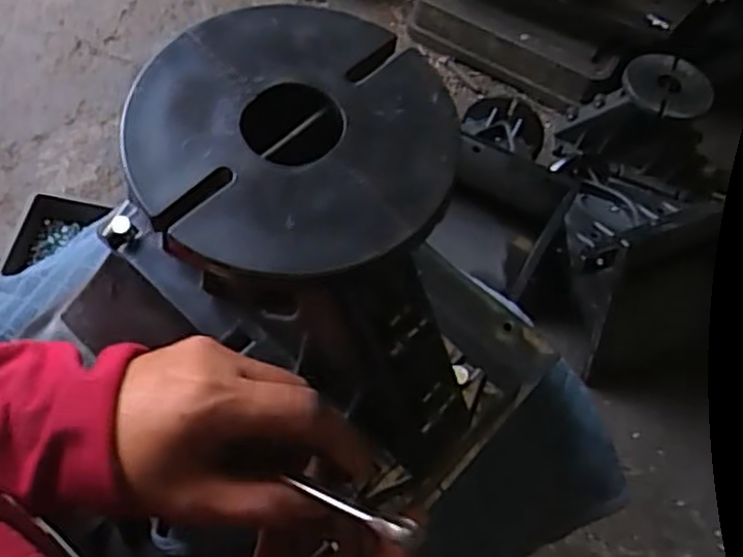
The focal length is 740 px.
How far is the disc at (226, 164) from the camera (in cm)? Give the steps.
Edge pixels: (120, 141), (460, 141)
Actual size ≈ 11.9 cm
Size in the image = 460 − 120 = 340 px
Distance = focal length × actual size ÷ size in the image = 740 × 11.9 ÷ 340 = 25.9 cm
